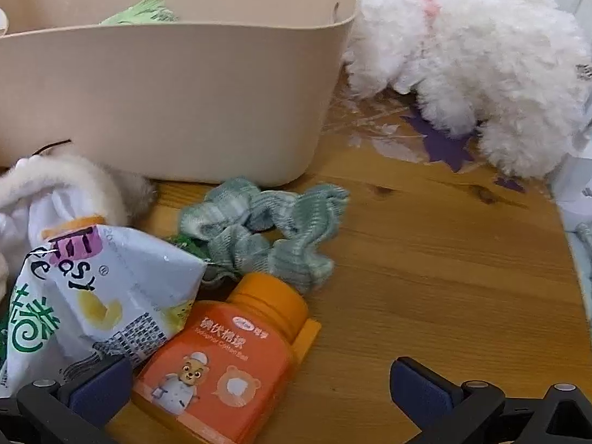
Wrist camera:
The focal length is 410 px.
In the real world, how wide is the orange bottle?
It measures about 46 mm.
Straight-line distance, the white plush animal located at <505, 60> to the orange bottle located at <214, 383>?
About 281 mm, straight-line.
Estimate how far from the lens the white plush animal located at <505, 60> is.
Looks like 225 mm.
